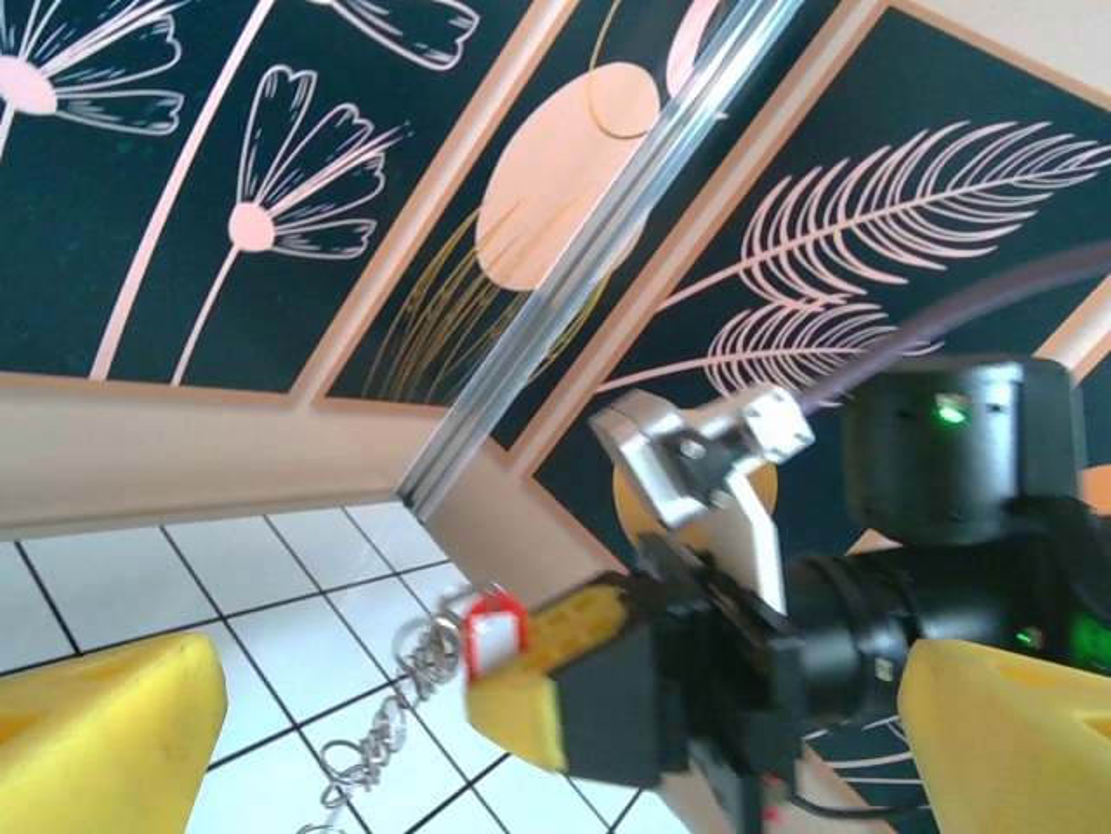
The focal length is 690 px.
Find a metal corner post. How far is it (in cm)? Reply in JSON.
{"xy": [742, 33], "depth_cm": 70.2}
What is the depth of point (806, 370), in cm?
69.1
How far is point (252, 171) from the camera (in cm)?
43.5
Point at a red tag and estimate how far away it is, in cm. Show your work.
Pixel: (495, 624)
Opposite edges: (464, 645), (523, 611)
Apparent size = sqrt((523 - 464)**2 + (645 - 611)**2) = 68 px
Real size ~ 2.3 cm
Depth = focal length * real size / apparent size = 690 * 2.3 / 68 = 23.3 cm
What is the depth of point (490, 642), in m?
0.235
